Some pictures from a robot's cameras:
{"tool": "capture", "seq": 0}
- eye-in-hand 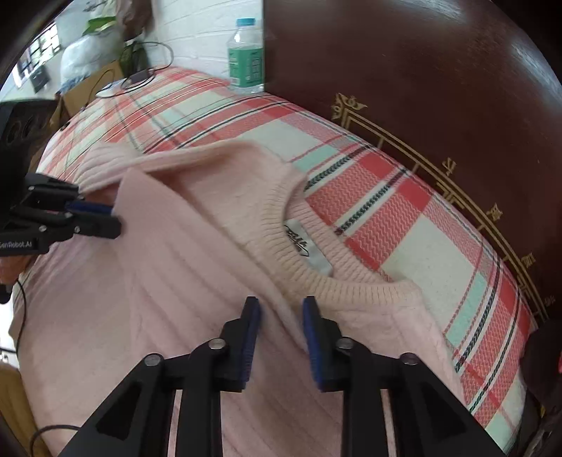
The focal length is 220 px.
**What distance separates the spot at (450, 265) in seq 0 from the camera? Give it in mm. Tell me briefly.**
I'd say 152 millimetres.

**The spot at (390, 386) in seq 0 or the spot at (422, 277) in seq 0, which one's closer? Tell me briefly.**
Closer: the spot at (390, 386) in seq 0

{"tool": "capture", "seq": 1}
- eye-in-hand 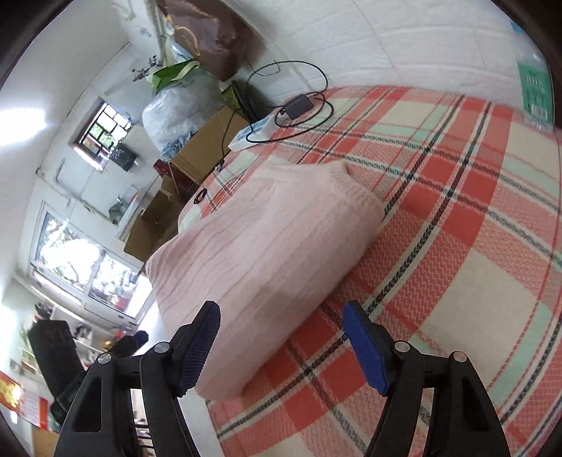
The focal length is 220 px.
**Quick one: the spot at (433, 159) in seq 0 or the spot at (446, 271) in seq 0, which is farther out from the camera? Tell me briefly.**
That would be the spot at (433, 159) in seq 0.

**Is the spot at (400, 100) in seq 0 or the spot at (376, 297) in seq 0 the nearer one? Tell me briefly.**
Looks like the spot at (376, 297) in seq 0.

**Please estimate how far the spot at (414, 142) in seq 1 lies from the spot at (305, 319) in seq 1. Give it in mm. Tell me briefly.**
approx 245 millimetres

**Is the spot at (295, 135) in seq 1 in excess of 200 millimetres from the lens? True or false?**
true

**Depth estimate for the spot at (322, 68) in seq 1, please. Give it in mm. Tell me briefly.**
Close to 413 millimetres.

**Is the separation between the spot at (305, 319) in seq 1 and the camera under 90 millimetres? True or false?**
false

